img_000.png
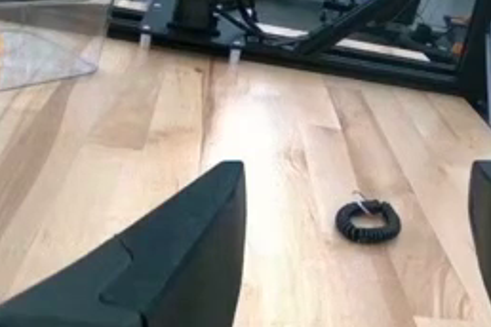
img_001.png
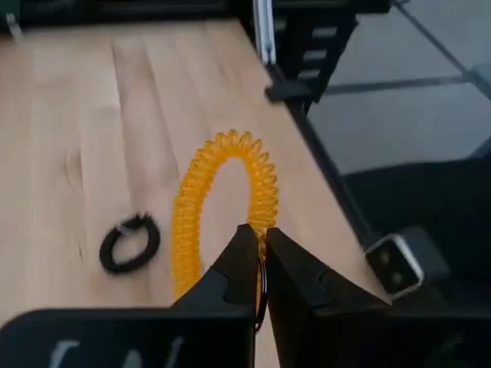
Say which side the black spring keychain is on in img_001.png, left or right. left
